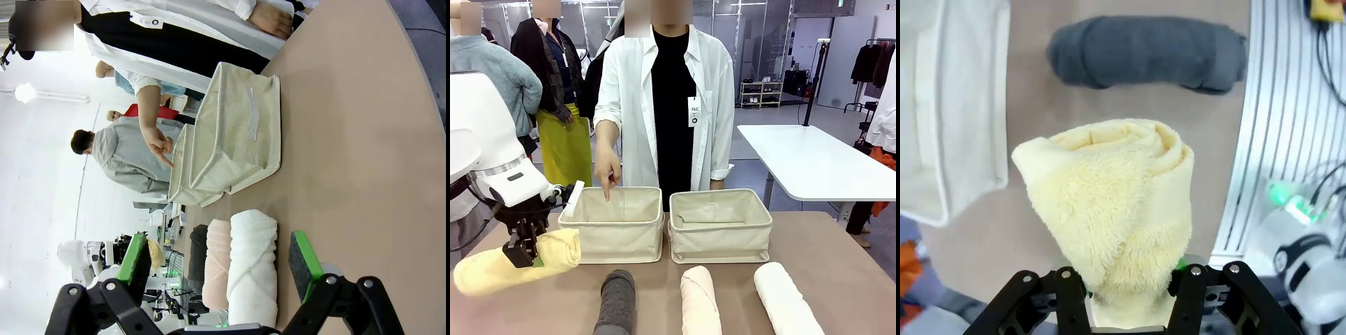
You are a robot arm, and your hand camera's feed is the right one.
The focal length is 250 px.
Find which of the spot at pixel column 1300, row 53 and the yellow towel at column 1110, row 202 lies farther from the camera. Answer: That's the spot at pixel column 1300, row 53.
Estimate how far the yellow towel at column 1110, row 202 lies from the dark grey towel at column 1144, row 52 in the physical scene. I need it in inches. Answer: I'd say 7 inches.
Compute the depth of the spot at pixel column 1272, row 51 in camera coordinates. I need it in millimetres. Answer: Its depth is about 382 millimetres.
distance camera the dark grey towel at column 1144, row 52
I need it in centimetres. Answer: I'd estimate 22 centimetres.
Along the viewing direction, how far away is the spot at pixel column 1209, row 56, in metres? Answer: About 0.21 metres.
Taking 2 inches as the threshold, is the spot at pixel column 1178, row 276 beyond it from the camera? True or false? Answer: true
